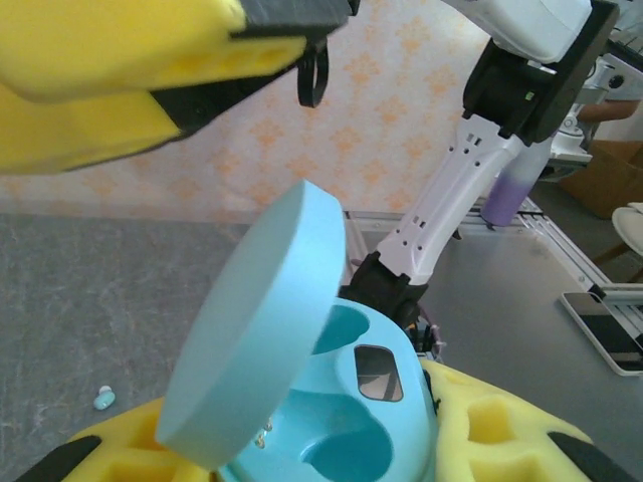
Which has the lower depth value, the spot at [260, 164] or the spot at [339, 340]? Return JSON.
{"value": "spot at [339, 340]"}
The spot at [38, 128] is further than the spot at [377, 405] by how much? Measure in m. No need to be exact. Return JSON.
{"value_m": 0.03}
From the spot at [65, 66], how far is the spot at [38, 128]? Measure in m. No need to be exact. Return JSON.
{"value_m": 0.05}
